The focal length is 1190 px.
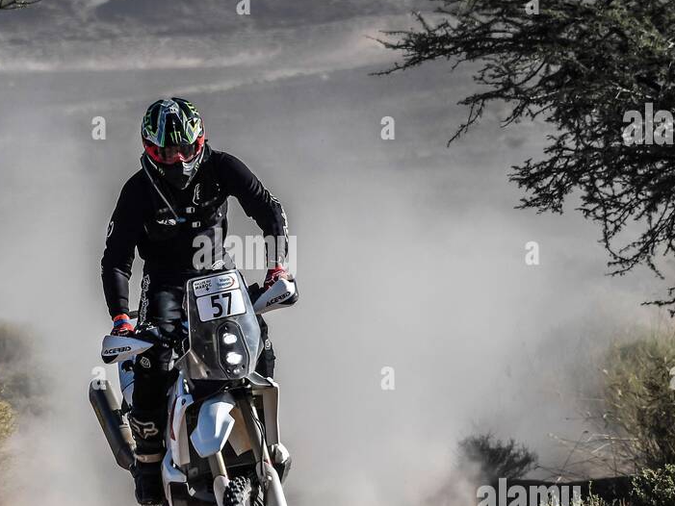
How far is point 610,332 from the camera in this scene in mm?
24331

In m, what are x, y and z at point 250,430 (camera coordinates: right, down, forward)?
(-0.48, 0.98, 6.55)

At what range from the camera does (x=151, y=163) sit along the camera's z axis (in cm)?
709

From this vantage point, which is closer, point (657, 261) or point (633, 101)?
point (633, 101)

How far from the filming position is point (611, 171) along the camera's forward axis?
17078 millimetres

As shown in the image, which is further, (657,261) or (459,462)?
(657,261)

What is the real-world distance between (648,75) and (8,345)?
18194 mm

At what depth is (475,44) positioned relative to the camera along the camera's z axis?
1807cm

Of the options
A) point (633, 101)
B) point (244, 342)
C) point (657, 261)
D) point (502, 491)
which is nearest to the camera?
point (244, 342)

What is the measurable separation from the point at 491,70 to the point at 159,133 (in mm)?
11744

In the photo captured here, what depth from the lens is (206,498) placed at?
6637 millimetres

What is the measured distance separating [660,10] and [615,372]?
5.37m

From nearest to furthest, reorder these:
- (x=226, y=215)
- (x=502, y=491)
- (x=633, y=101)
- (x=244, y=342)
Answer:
(x=244, y=342) → (x=226, y=215) → (x=502, y=491) → (x=633, y=101)

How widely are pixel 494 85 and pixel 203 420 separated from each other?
485 inches

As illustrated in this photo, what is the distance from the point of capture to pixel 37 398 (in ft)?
72.3

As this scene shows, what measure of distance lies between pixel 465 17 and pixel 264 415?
40.4 feet

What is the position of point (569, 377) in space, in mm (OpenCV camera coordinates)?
(4235, 2292, 22169)

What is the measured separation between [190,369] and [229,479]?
65cm

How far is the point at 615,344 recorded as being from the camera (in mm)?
21574

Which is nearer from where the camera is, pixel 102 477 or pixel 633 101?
pixel 102 477

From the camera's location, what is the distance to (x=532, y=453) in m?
15.7

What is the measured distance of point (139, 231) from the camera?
7278 mm

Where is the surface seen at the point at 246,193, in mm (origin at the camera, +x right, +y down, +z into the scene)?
(-567, -366, 7369)
